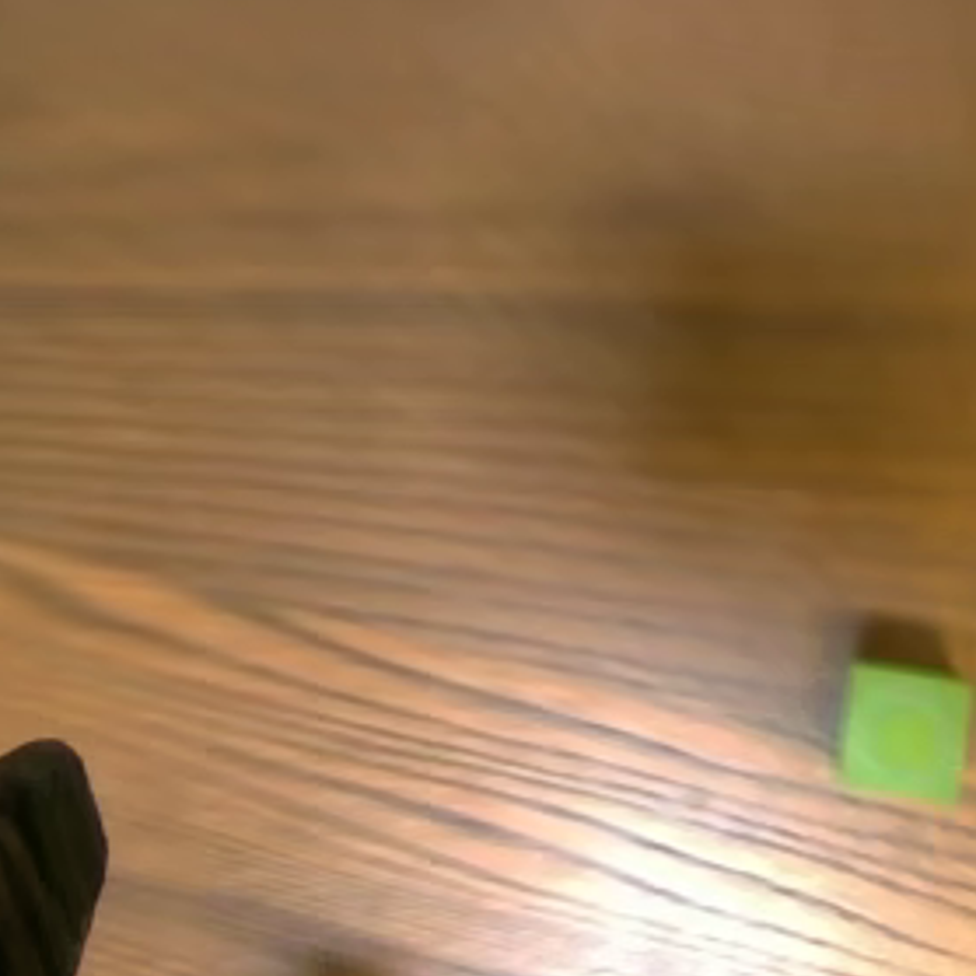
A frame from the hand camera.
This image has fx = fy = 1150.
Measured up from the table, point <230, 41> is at 0 cm.
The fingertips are 19 cm off the table.
